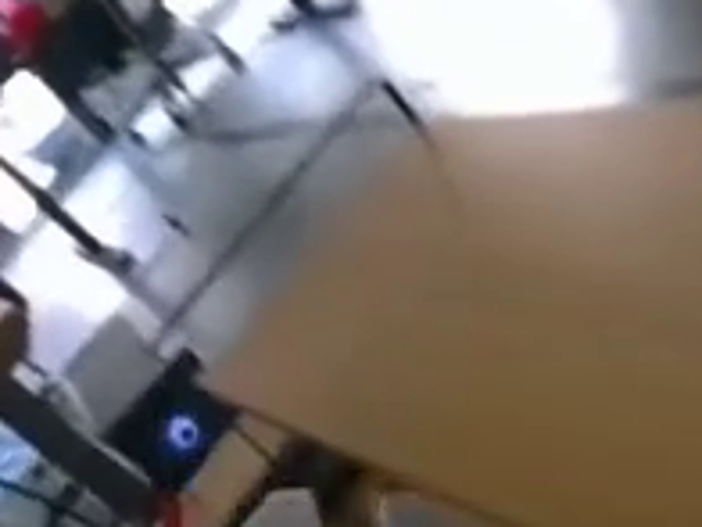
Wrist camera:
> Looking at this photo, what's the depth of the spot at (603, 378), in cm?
40.8 cm
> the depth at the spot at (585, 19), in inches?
124.0 in
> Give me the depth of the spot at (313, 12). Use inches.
193.4 in
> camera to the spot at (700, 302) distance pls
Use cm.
40.1 cm
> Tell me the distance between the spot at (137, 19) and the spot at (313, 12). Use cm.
78.5 cm
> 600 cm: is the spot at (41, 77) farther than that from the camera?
Nope
